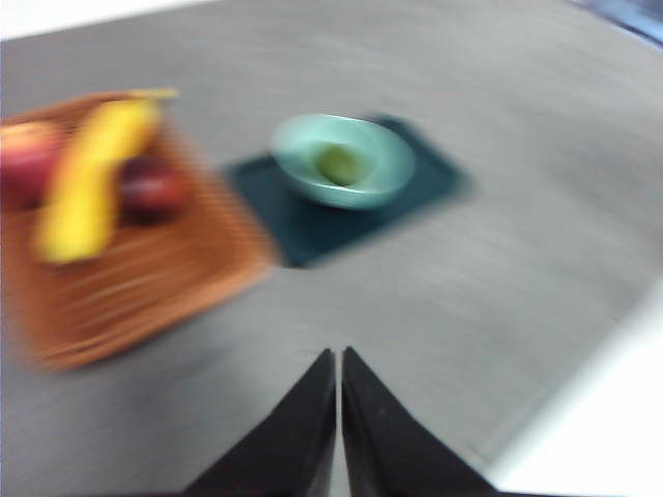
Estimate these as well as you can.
* **the avocado located at (339, 162) distance to camera:** 50.8 cm
* **camera-to-pixel (534, 87) distance:** 74.5 cm
* **camera distance pixel (231, 169) minus pixel (455, 410):** 14.7 cm
* **which nearer pixel (247, 384) vs pixel (403, 55):** pixel (247, 384)
* **pixel (442, 28) distance from lens:** 83.4 cm
* **distance pixel (403, 55) to the avocado located at (339, 162):** 35.0 cm
* **pixel (536, 324) distance from lens:** 46.6 cm
